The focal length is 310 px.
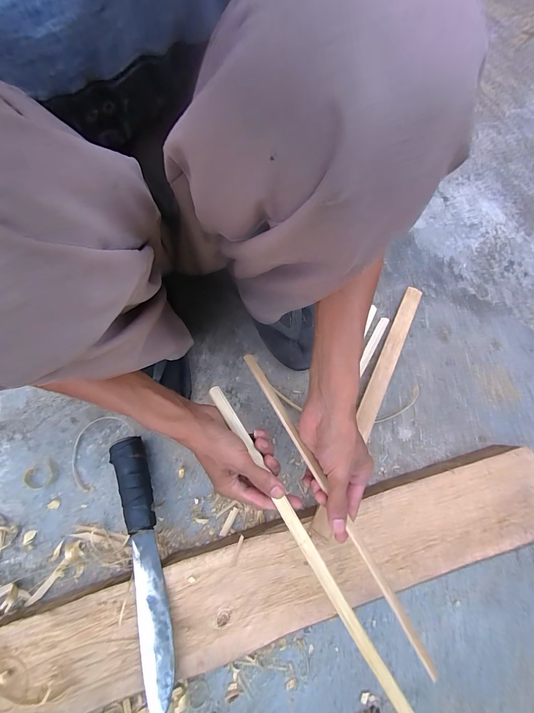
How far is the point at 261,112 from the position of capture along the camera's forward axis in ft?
0.364

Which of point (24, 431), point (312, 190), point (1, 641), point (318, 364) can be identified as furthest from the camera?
point (24, 431)

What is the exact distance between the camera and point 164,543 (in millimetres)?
449

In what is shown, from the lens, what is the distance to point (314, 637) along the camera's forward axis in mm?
423

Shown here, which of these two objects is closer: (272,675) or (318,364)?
(318,364)

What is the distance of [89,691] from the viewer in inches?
14.31

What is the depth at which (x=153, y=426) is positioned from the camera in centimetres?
33.2

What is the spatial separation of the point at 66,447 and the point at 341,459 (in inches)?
16.73

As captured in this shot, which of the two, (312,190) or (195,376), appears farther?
(195,376)

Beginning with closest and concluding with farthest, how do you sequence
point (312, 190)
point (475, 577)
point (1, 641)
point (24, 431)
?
point (312, 190), point (1, 641), point (475, 577), point (24, 431)

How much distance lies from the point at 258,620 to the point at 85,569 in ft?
0.826

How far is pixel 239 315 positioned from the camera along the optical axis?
54.5cm

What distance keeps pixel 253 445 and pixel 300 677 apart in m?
0.318

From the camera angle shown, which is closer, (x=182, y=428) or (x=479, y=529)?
(x=182, y=428)

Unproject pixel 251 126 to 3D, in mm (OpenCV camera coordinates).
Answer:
(-6, -84, 115)

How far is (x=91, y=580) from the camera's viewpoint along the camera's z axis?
435mm

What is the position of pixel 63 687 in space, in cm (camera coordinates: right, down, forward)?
(-23.7, 38.5, 36.5)

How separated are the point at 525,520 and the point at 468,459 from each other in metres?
0.093

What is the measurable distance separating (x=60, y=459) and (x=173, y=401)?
278 mm

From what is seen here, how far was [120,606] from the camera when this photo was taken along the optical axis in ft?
1.266

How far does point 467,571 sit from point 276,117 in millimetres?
590

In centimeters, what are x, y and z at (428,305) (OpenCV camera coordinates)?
(28.7, -9.0, 55.9)

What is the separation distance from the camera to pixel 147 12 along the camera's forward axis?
0.572 ft
